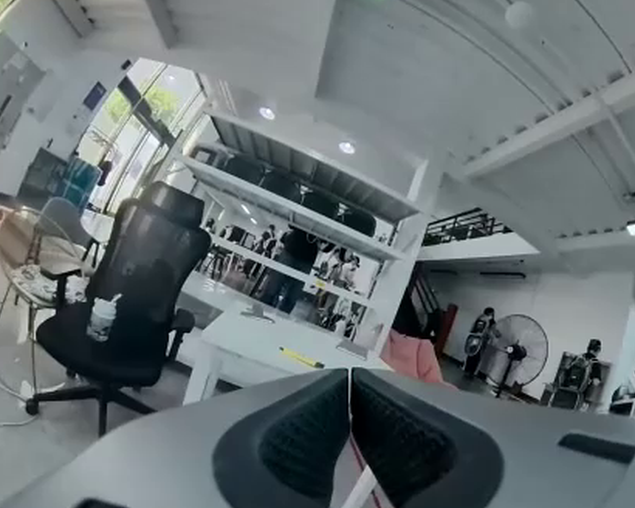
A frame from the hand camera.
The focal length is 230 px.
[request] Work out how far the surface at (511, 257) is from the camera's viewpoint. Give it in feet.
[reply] 12.7ft.
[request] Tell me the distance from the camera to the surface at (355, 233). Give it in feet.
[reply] 5.7ft.
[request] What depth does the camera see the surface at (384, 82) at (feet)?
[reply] 6.3ft.
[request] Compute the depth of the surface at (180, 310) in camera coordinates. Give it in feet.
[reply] 3.5ft.
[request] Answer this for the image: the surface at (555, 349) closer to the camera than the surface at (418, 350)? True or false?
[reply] False.
